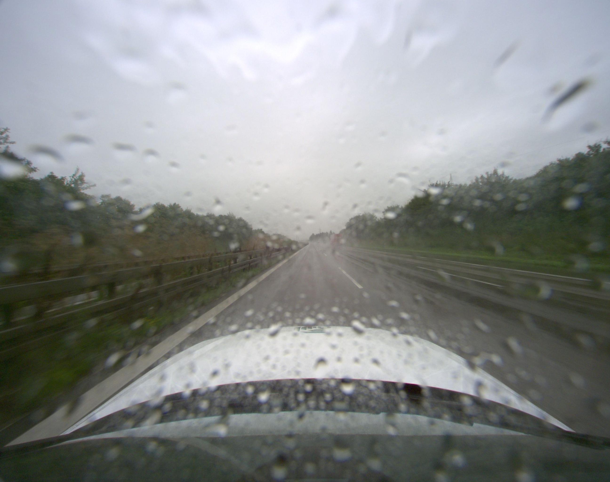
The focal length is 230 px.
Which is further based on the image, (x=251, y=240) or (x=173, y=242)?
(x=251, y=240)

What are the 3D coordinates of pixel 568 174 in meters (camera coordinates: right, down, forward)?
(19.76, -4.85, 17.37)

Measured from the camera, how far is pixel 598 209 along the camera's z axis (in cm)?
1474

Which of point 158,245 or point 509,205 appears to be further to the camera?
point 509,205

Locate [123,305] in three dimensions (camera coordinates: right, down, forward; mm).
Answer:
(-3101, 1088, 3806)

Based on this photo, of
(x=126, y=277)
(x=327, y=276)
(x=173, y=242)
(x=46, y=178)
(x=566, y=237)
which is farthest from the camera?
(x=46, y=178)

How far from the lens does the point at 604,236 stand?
14.0 meters

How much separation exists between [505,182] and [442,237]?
913 centimetres

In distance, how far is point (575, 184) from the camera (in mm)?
16900

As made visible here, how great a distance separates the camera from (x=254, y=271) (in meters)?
11.2

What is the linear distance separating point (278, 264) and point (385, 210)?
1965 inches

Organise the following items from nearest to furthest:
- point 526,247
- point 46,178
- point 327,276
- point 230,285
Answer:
point 230,285 → point 327,276 → point 526,247 → point 46,178

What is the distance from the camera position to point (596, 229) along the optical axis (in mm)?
14489

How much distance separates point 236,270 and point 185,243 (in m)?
2.15

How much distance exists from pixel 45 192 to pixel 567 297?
45.0m

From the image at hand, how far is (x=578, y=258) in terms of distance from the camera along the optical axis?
46.2 ft

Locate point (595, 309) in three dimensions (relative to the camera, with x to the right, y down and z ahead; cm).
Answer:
(597, 143, 475)

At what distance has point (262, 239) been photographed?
19670 millimetres

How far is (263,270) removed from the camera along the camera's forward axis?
42.0 ft

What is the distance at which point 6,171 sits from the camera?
2718 cm

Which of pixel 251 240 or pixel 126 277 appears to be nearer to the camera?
pixel 126 277

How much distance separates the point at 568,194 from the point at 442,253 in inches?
395

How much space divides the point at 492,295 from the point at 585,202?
2038 cm
